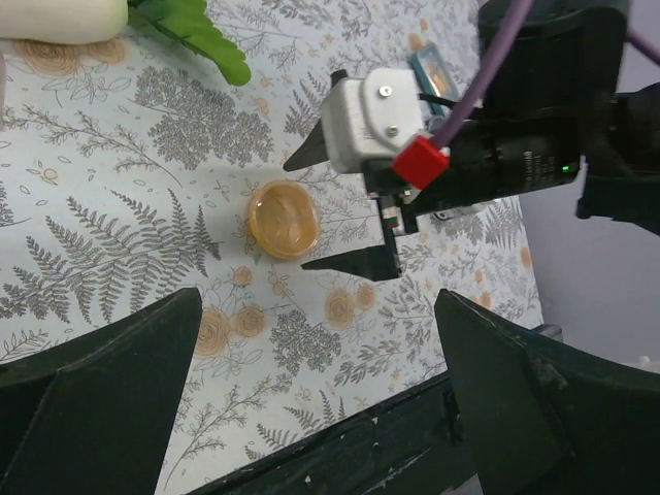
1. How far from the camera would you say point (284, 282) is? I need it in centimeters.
Approximately 38.3 cm
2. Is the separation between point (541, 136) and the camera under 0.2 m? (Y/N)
N
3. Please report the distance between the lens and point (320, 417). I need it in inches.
Approximately 15.1 in
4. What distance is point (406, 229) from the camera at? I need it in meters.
Approximately 0.249 m
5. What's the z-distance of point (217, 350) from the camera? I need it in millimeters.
Approximately 330 mm
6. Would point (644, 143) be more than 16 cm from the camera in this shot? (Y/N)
Y
